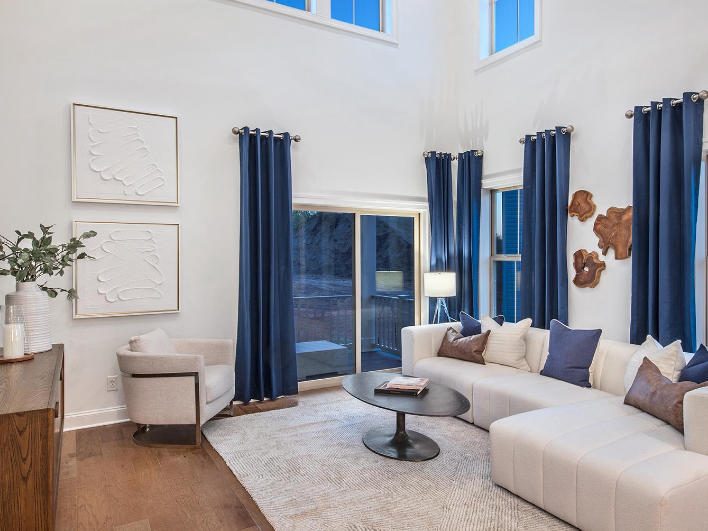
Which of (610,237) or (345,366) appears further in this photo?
(345,366)

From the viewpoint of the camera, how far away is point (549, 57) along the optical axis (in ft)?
16.0

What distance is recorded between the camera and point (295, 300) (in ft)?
18.0

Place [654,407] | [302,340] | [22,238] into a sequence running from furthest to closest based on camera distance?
[302,340] > [22,238] > [654,407]

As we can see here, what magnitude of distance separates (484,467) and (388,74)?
13.6 feet

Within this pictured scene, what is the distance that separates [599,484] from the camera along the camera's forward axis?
2.39m

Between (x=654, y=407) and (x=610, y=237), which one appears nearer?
(x=654, y=407)

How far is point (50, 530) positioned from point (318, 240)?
3718mm

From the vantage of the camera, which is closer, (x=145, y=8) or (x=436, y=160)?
(x=145, y=8)

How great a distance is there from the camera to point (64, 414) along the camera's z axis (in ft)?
14.8

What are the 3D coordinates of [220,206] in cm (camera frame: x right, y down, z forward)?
(-120, -54, 501)

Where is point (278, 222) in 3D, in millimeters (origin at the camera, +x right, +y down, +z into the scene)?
(-696, -401, 5148)

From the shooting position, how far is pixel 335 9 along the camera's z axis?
5.64 meters

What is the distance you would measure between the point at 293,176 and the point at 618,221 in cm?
299

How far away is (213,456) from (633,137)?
3.87 m

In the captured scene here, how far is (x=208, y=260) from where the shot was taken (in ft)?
16.3

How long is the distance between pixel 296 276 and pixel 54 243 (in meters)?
2.06

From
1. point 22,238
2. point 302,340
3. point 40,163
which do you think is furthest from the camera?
point 302,340

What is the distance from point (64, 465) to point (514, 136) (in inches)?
183

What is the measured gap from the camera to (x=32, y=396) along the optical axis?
93.9 inches

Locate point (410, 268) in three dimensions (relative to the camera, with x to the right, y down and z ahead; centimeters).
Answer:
(66, 3, 616)

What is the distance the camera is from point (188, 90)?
191 inches

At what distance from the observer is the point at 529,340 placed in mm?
4473
